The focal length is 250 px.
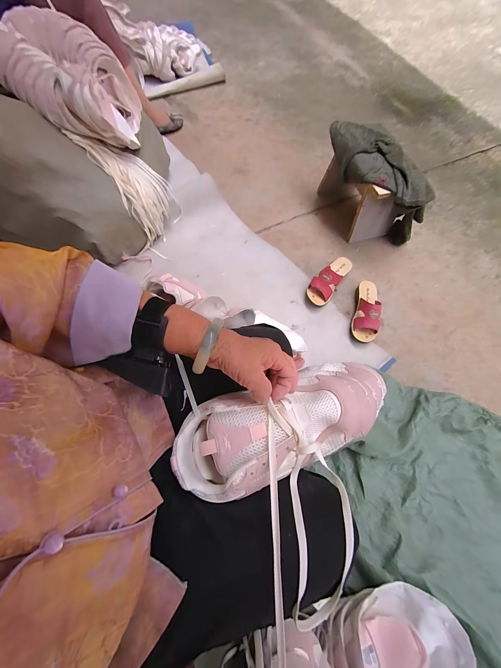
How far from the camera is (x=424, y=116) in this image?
52.05 inches

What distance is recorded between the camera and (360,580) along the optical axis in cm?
55.8

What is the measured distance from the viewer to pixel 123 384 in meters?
0.323

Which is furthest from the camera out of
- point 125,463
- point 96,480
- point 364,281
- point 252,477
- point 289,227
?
point 289,227

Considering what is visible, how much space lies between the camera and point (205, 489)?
11.81 inches

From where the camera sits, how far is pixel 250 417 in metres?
0.309

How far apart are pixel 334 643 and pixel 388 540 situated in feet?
0.775

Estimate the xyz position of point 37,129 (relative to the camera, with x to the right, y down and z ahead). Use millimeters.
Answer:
(-588, -564, 697)

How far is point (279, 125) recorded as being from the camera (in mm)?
1248

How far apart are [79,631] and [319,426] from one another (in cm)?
26.7

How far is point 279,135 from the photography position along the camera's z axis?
1204mm

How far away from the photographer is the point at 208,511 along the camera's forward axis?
0.304 meters

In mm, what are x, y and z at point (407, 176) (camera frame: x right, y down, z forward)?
(479, -483, 771)

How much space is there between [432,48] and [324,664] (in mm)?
2851

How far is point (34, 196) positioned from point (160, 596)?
0.920 meters

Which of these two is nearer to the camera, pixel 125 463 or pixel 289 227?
pixel 125 463

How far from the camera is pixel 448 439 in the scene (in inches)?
28.22

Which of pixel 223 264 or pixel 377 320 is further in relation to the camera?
pixel 223 264

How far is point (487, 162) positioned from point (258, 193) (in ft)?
3.649

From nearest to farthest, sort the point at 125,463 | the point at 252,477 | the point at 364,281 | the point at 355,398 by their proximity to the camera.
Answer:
the point at 125,463 < the point at 252,477 < the point at 355,398 < the point at 364,281

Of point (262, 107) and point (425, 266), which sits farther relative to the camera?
point (262, 107)

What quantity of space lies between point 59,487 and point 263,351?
0.651 feet

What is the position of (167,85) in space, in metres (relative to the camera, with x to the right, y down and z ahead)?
(-0.429, -1.290, 1.308)
